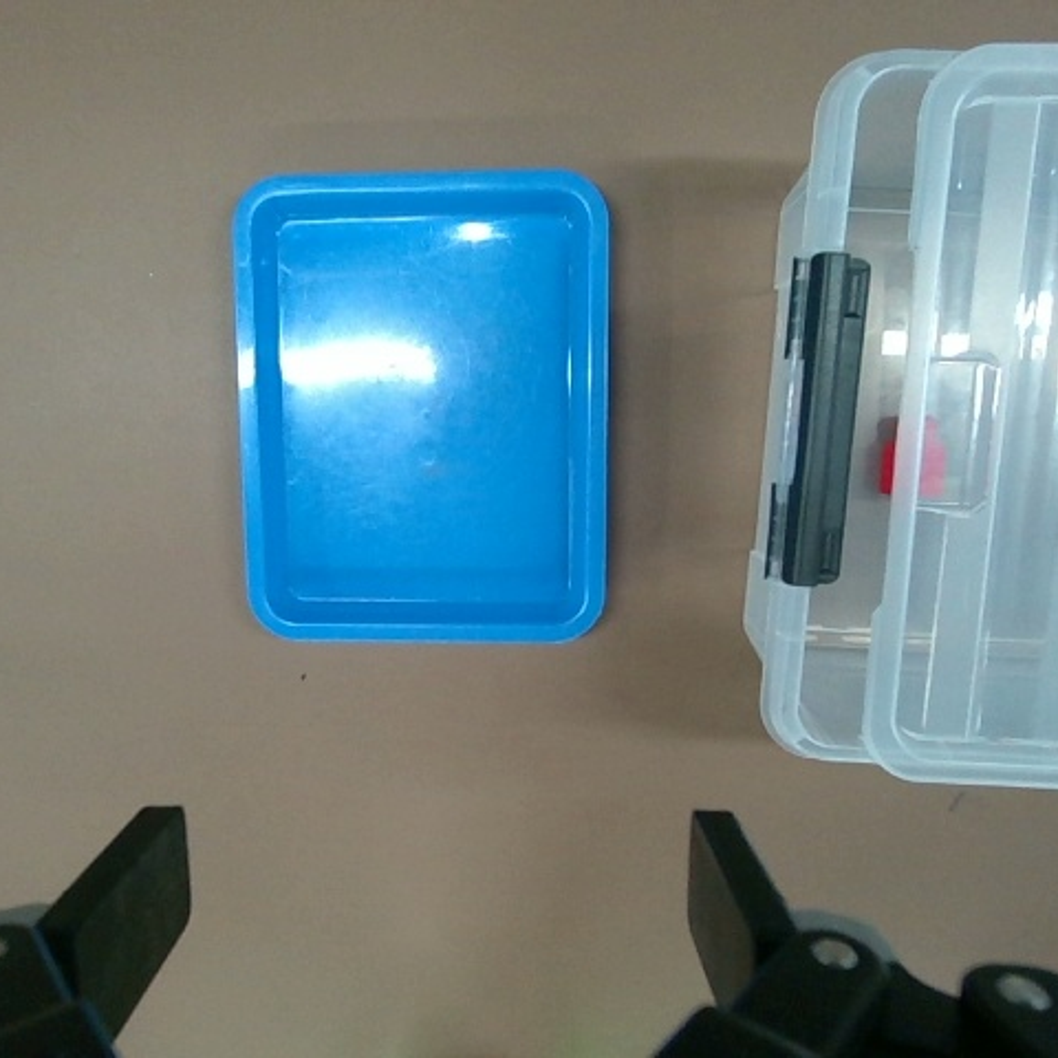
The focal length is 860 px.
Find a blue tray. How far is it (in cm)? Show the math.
Position in the image: (424, 309)
Opposite edges: (419, 175), (419, 638)
Span in the image = 638 − 175 = 463 px
True span ≈ 32.9 cm
Distance from the camera = focal length × true span ÷ span in the image = 860 × 32.9 ÷ 463 = 61.1 cm
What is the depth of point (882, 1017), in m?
0.097
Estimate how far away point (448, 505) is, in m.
0.647
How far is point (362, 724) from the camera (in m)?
0.674
